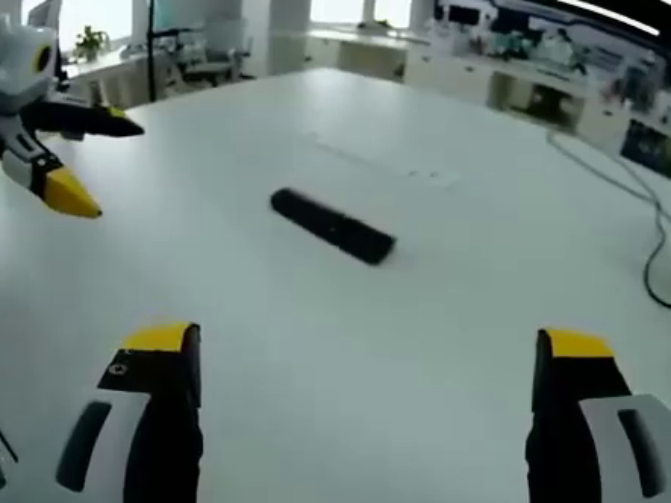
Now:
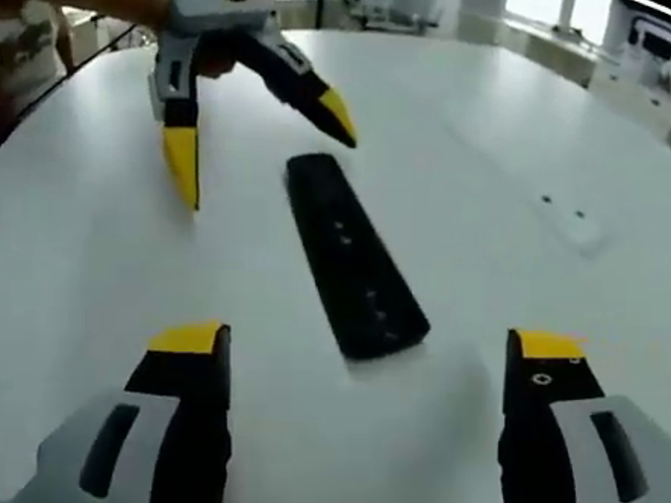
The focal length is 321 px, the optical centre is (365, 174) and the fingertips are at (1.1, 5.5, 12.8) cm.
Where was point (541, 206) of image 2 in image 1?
[410, 176]
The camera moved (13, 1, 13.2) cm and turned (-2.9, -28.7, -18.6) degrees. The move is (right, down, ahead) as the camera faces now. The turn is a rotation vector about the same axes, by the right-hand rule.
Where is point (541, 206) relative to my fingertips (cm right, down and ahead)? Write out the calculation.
Match in image 1: (410, 176)
Lens distortion: too large to triangulate
Estimated depth ≈ 24.0 cm
Right of the camera ≈ 14.8 cm
Down from the camera ≈ 2.7 cm
From the fingertips = (right, down, depth) − fingertips = (14.8, 2.7, 24.0) − (1.1, 5.5, 12.8) = (13.7, -2.8, 11.2) cm
Between the fingers? no
